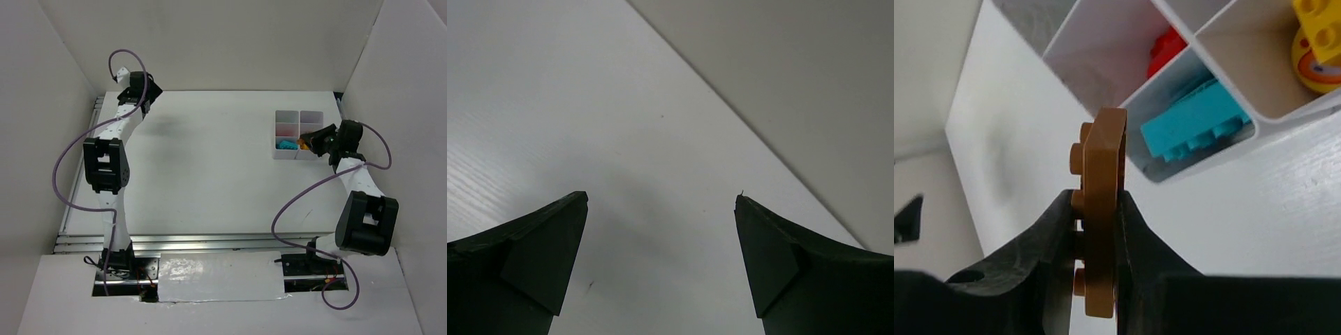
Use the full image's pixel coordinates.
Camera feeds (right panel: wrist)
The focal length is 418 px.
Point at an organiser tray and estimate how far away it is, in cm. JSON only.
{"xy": [1230, 11], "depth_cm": 16.5}
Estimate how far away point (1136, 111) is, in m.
0.246
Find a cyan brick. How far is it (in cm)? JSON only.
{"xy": [1193, 127], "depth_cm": 21.5}
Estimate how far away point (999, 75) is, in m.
0.637
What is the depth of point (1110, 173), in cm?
11.8
